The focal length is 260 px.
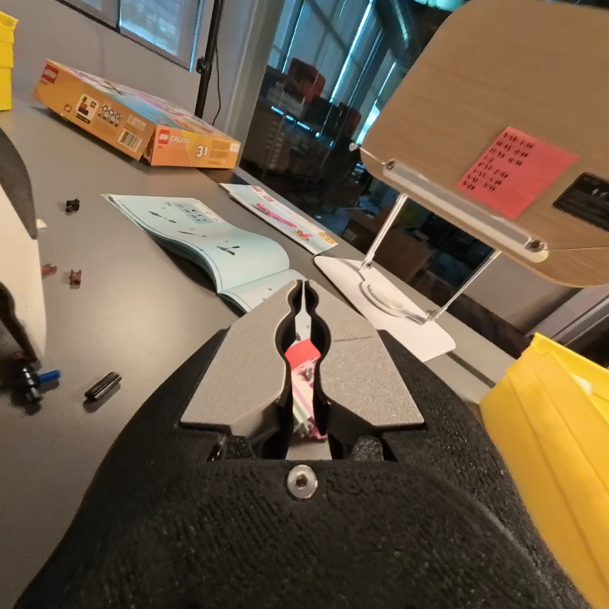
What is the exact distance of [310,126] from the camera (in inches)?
151.27

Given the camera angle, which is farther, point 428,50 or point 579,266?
point 428,50

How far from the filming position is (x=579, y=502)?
0.157m

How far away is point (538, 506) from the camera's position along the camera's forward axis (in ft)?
0.594

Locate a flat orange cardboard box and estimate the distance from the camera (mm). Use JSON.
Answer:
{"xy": [131, 118], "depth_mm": 378}

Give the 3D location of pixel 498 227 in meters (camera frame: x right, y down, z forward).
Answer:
(0.209, -0.083, 0.275)

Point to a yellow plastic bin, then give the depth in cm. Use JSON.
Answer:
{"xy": [543, 428], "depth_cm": 20.3}

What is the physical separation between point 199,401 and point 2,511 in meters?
0.105

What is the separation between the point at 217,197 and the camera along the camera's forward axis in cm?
44.0

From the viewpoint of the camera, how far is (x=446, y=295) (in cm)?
318.0

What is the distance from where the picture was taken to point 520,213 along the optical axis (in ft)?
0.926

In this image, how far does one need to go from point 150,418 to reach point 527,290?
167.84 inches

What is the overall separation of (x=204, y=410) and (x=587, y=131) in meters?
0.420

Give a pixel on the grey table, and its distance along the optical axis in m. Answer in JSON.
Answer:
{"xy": [131, 313], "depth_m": 0.190}

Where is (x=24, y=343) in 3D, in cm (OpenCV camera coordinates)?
(-14.3, 2.0, 13.1)

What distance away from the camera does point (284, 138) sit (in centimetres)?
360.4

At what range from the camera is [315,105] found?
145.87 inches

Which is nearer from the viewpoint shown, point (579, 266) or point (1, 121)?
point (579, 266)

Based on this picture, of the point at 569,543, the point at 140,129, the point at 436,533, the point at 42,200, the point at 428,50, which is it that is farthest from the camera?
the point at 140,129

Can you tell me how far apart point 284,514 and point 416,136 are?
0.421 metres
